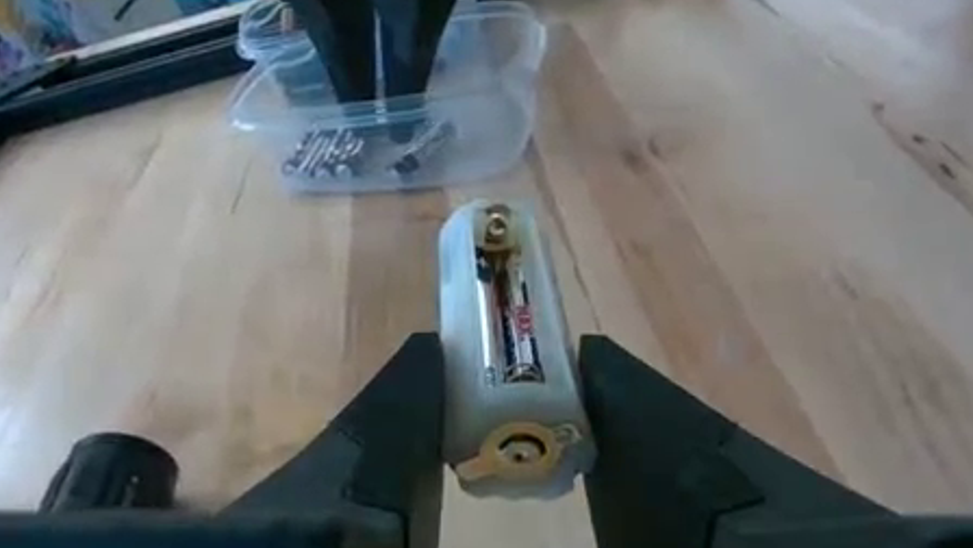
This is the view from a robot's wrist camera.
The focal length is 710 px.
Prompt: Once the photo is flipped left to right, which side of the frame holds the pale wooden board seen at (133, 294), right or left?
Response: right

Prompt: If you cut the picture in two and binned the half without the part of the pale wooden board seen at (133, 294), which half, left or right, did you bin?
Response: right

